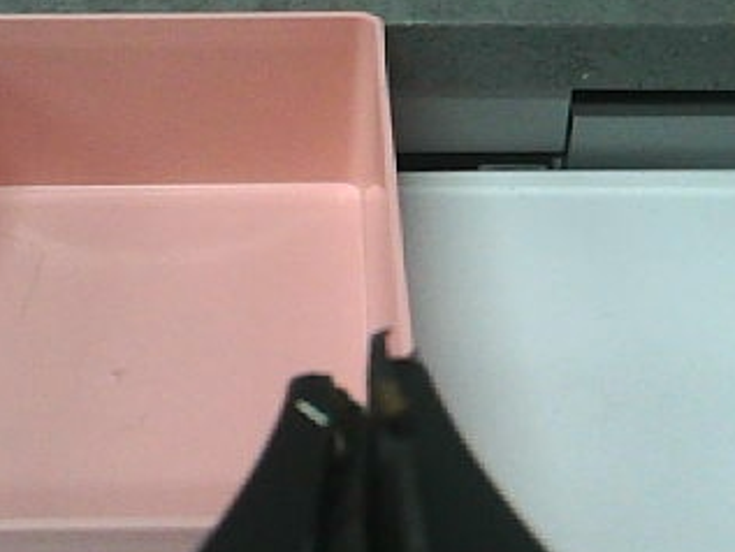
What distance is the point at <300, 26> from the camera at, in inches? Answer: 21.9in
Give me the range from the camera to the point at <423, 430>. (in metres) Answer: 0.100m
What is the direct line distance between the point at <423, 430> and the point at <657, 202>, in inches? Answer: 21.2in
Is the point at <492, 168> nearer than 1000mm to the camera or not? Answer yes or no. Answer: yes
